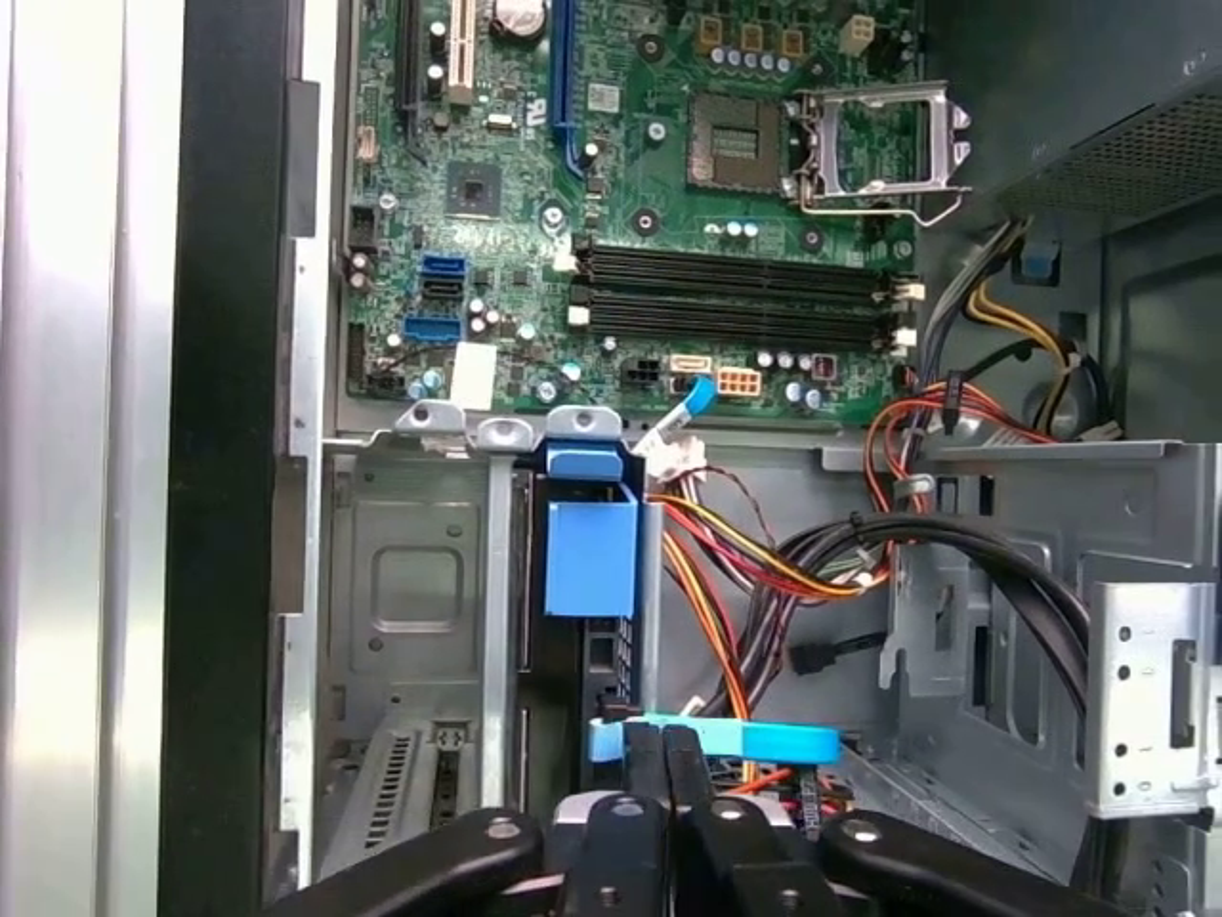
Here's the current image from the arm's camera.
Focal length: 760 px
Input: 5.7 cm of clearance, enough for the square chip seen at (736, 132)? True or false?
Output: true
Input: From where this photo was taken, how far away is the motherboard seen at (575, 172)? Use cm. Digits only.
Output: 30.4
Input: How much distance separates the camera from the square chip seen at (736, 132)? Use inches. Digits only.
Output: 12.7
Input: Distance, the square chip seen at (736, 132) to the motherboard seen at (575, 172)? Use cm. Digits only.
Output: 7.5
